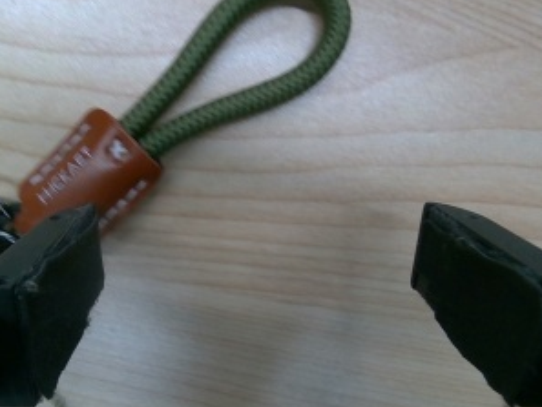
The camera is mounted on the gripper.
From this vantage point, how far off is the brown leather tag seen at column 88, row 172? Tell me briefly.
Roughly 9.5 centimeters.
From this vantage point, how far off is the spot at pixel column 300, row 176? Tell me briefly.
Roughly 11.6 centimeters.
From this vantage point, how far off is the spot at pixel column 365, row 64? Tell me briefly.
Roughly 11.4 centimeters.
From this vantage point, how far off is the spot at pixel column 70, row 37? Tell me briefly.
Roughly 10.0 centimeters.
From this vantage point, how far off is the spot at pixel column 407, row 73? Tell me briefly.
Roughly 11.6 centimeters.
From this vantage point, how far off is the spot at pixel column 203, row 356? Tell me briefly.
Roughly 12.0 centimeters.
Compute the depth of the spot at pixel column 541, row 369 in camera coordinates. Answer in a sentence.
I'd say 6.8 centimeters.
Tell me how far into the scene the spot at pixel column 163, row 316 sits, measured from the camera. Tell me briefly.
Roughly 11.6 centimeters from the viewpoint.
